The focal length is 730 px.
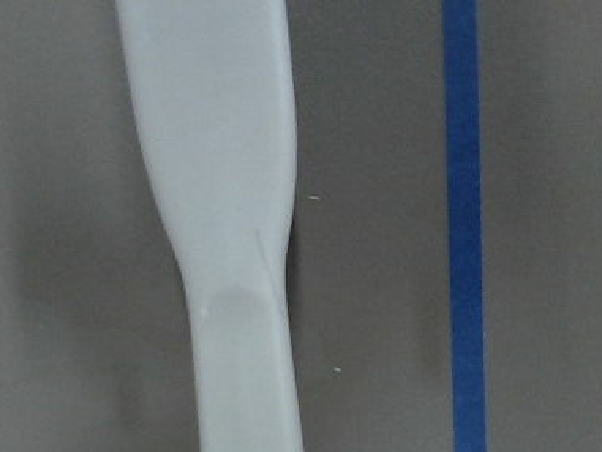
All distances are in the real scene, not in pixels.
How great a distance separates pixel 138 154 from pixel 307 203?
54mm

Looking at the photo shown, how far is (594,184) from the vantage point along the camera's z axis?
0.752ft

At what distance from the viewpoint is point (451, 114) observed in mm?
226

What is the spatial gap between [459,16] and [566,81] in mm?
37

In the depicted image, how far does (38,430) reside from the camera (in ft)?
0.748

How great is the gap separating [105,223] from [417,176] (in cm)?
9.7

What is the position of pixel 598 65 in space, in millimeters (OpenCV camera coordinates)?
(87, -47, 227)

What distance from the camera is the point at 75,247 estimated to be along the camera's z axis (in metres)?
0.225

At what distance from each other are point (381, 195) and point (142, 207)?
74 mm

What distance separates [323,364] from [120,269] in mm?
70

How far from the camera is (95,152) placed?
8.77 inches

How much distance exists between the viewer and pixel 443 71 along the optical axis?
0.225 meters

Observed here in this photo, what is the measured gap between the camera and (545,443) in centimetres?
23.4

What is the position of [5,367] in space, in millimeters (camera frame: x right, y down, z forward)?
(-95, 45, 226)

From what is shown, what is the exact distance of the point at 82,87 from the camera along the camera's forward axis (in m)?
0.221

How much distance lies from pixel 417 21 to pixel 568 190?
0.068 metres

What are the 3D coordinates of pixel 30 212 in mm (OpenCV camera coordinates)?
(-84, -4, 223)

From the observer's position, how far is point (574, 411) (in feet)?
0.767
